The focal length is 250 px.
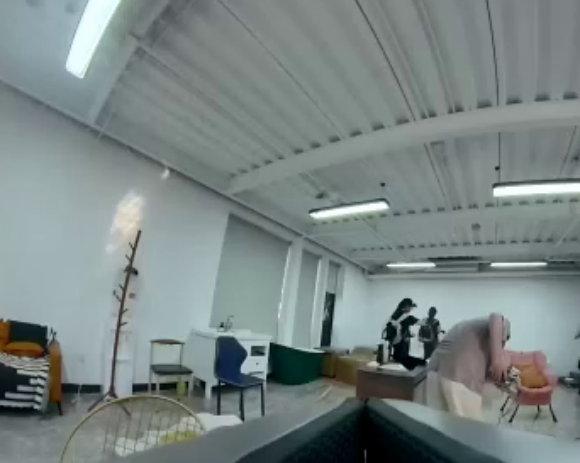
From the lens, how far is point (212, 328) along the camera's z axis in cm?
371.5

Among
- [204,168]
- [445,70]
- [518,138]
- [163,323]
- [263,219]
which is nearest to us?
[445,70]

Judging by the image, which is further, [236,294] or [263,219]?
[263,219]

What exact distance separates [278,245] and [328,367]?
2.569 meters

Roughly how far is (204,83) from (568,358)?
7.180 m

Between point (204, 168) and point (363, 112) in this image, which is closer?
point (363, 112)

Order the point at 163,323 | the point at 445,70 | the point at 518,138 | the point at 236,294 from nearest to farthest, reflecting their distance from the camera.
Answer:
1. the point at 445,70
2. the point at 518,138
3. the point at 163,323
4. the point at 236,294

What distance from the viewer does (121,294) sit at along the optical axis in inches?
109.55

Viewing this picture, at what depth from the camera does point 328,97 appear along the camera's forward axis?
2166 mm

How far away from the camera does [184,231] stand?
11.860ft

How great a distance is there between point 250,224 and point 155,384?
285.1cm

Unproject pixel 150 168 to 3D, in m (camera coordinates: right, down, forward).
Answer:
(-1.845, -0.841, 3.366)

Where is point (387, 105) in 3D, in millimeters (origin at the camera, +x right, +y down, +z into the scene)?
(796, -1132, 2069)

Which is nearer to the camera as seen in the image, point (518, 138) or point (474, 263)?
point (518, 138)

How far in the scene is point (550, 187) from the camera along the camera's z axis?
1.753 metres

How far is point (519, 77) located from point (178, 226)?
13.208ft

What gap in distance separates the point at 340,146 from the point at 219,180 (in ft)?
6.419

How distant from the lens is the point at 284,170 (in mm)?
3134

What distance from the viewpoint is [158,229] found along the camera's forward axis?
335.3cm

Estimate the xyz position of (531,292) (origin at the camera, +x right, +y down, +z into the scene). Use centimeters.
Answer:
(480.2, 110.4, 358.7)

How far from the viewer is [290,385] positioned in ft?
12.298

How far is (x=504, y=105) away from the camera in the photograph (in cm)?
157.5

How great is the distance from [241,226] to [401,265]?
3.263 metres
